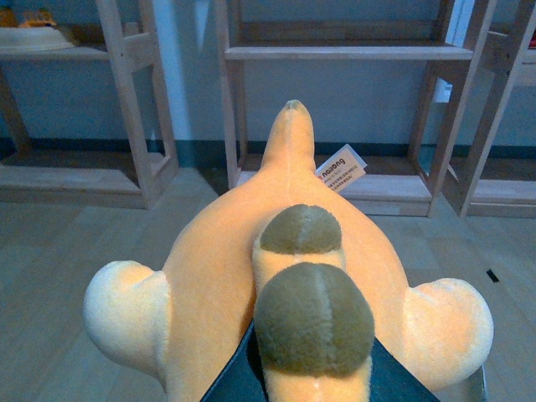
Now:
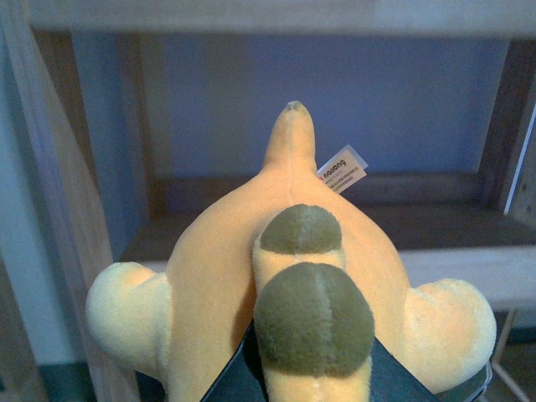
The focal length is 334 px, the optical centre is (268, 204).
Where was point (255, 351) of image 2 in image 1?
on the gripper
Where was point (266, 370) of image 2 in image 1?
on the gripper
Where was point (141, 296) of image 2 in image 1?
moved
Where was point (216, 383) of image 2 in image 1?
on the gripper
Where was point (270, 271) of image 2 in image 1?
moved
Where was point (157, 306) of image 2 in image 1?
moved
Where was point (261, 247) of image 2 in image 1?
moved
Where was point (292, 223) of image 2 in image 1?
moved
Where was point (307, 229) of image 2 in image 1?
moved
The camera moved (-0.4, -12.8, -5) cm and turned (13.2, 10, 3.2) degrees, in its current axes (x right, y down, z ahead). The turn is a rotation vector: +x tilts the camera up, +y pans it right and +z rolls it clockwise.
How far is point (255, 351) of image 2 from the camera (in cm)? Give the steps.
Same point in image 1: it moves with the camera, so can't triangulate
Depth by eye ≈ 6.8 cm
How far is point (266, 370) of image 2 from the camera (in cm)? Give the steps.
Same point in image 1: it moves with the camera, so can't triangulate
Depth by eye ≈ 6.2 cm
